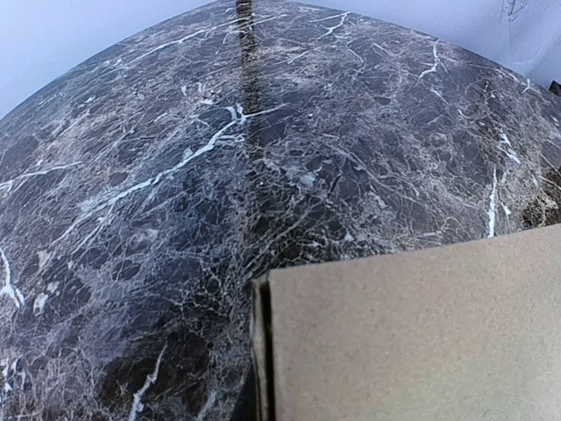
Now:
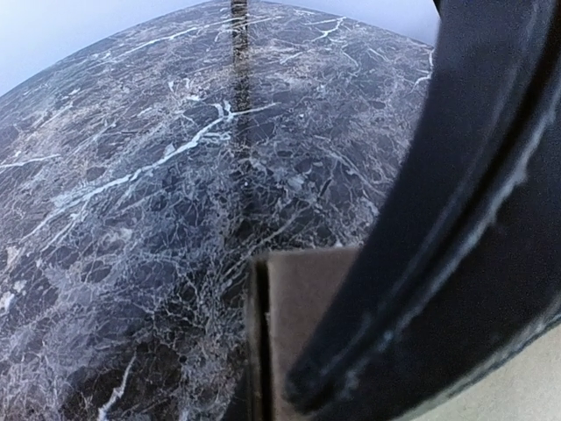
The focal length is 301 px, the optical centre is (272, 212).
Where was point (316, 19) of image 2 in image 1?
[320, 16]
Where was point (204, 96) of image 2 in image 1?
[217, 99]
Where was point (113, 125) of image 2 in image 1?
[131, 132]
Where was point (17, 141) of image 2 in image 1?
[38, 150]
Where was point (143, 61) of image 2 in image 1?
[154, 67]
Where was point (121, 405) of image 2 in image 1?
[154, 390]
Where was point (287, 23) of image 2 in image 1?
[292, 21]
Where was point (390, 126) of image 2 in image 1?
[395, 122]
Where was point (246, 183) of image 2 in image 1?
[262, 182]
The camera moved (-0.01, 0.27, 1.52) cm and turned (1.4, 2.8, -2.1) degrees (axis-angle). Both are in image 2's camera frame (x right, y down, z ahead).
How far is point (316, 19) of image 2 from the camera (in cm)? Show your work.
In image 1: (320, 16)
Lens distortion: too large to triangulate
Estimated depth ≈ 43.9 cm
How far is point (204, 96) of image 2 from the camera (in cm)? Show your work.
In image 1: (217, 99)
Lens distortion: too large to triangulate
Estimated depth ≈ 25.7 cm
